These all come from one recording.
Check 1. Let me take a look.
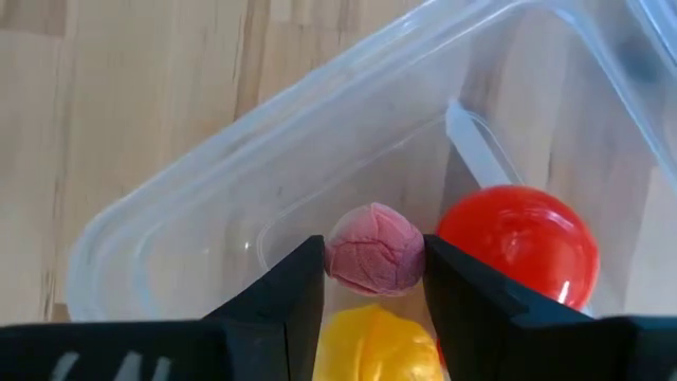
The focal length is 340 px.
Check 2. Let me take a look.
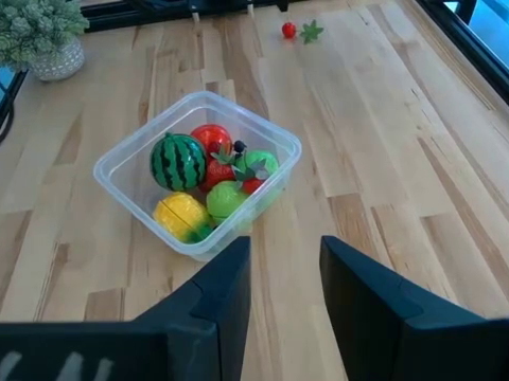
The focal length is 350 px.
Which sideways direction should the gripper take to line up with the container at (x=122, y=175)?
left
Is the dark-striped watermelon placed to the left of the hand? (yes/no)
Yes
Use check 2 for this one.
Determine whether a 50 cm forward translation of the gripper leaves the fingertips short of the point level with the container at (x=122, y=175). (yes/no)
No
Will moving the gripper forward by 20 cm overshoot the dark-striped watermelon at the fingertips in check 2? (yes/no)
No
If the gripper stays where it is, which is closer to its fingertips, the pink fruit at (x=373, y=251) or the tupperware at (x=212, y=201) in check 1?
pink fruit
